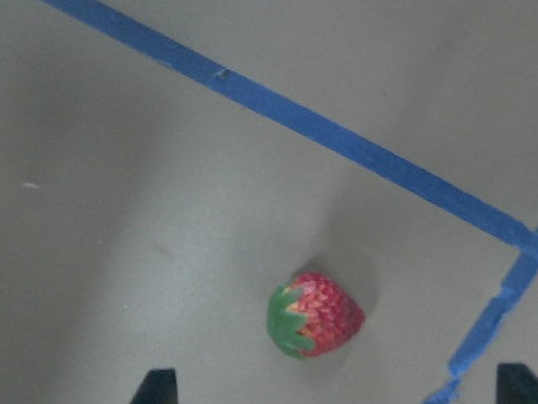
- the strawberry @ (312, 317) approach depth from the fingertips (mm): 24
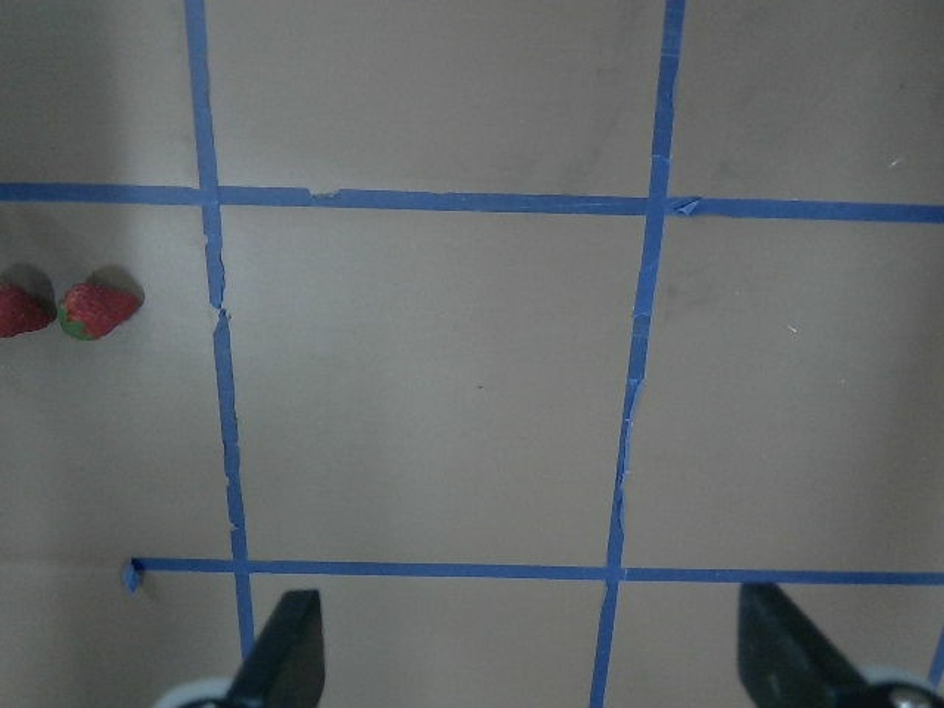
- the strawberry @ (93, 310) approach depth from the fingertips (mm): 209
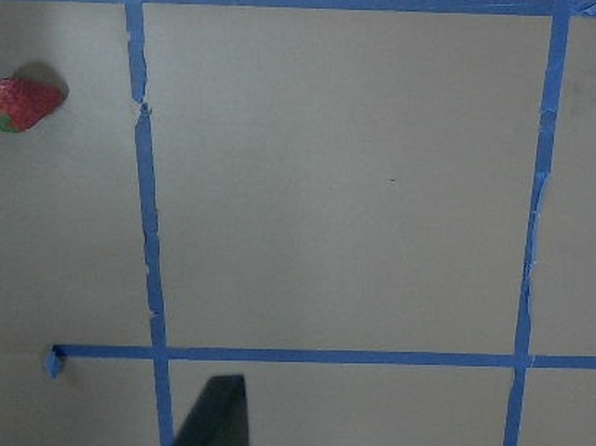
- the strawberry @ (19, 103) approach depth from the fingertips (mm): 215
